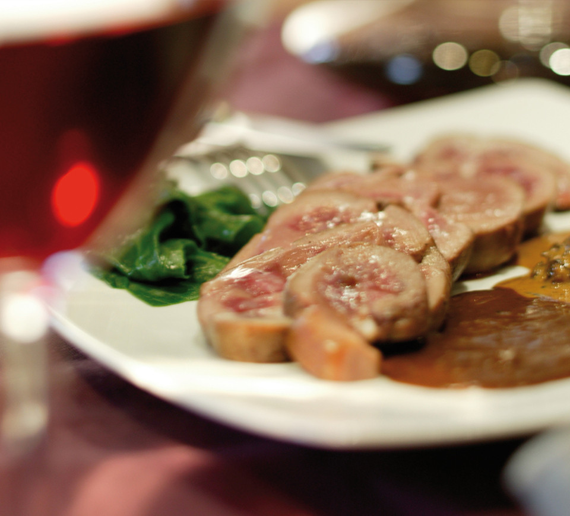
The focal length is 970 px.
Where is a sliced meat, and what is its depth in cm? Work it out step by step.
Location: (263, 295)
Edge pixels: (210, 343), (370, 222)
Size in pixels = sqrt((370 - 210)^2 + (343 - 222)^2) = 201 px
True size ≈ 6.9 cm
Distance from the camera = focal length * true size / size in pixels = 970 * 6.9 / 201 = 33.3 cm
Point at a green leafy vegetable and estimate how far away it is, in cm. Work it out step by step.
Location: (180, 245)
Edge pixels: (110, 285), (250, 204)
Size in pixels = sqrt((250 - 110)^2 + (285 - 204)^2) = 162 px
True size ≈ 6.5 cm
Distance from the camera = focal length * true size / size in pixels = 970 * 6.5 / 162 = 38.9 cm
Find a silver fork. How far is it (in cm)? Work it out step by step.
Location: (244, 171)
Edge pixels: (165, 164), (325, 170)
Size in pixels = sqrt((325 - 165)^2 + (170 - 164)^2) = 160 px
True size ≈ 7.8 cm
Distance from the camera = focal length * true size / size in pixels = 970 * 7.8 / 160 = 47.3 cm
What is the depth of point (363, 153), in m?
0.512
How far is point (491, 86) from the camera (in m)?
0.601
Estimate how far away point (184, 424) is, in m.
0.289
